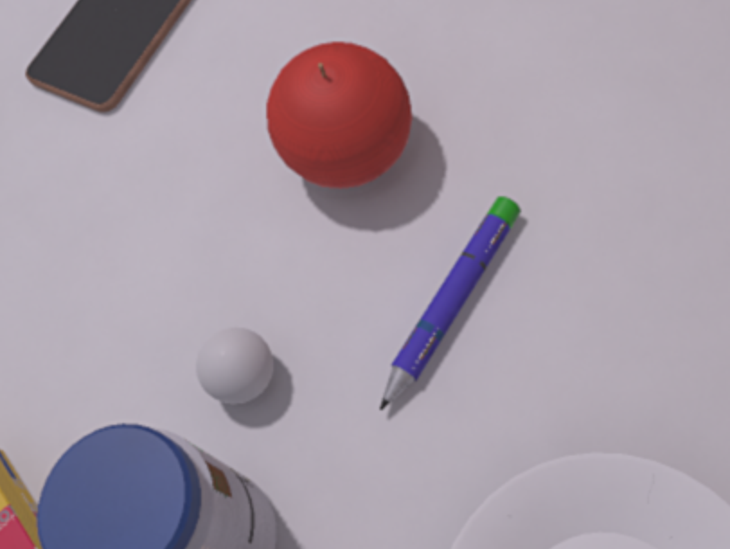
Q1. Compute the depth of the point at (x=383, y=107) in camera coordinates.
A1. 472mm

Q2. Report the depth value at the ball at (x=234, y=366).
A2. 457mm

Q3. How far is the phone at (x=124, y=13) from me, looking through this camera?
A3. 603mm

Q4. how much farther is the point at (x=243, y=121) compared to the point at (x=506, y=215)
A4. 74mm

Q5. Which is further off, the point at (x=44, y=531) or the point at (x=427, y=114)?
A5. the point at (x=427, y=114)

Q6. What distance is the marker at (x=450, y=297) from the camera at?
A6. 474mm

